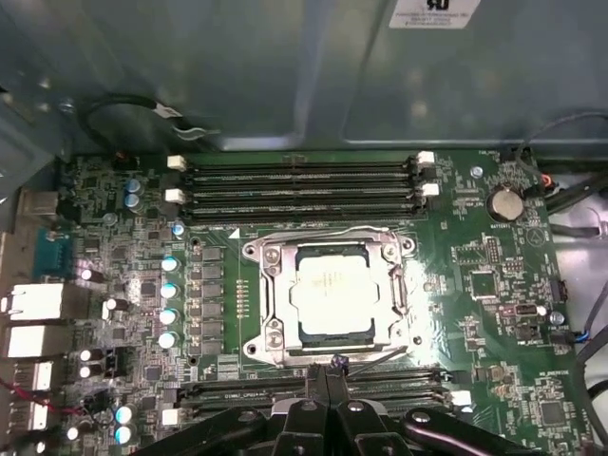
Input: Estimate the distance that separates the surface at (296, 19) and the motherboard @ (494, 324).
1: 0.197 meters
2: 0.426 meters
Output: 1: 0.197 meters
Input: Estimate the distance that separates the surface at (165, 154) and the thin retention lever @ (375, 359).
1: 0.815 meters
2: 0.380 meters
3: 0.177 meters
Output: 3: 0.177 meters
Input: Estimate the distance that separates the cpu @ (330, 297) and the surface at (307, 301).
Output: 0.013 meters
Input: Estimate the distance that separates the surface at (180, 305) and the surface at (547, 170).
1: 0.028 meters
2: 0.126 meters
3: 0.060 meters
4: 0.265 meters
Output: 4: 0.265 meters
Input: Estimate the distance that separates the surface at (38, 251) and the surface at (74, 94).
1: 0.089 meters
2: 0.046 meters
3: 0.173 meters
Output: 1: 0.089 meters
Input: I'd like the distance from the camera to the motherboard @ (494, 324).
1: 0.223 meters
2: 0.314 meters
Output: 1: 0.223 meters
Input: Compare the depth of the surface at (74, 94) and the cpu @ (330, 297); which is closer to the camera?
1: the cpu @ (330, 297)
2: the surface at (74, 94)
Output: 2: the surface at (74, 94)
